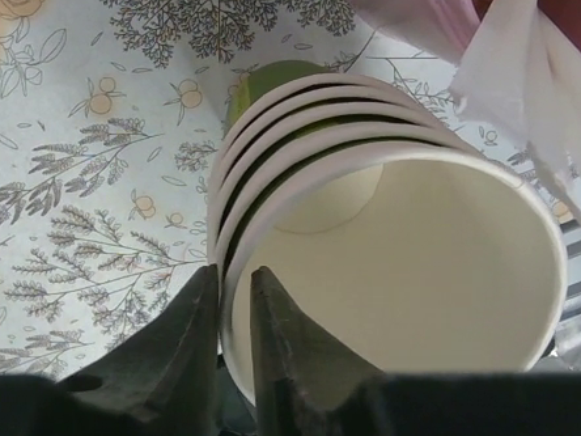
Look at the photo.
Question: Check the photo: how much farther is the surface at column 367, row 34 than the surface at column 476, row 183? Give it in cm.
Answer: 12.7

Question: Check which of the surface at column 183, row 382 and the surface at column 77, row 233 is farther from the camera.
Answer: surface at column 77, row 233

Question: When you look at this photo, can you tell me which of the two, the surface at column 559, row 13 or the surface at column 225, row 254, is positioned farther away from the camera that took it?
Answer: surface at column 559, row 13

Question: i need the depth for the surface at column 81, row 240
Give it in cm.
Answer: 31.9

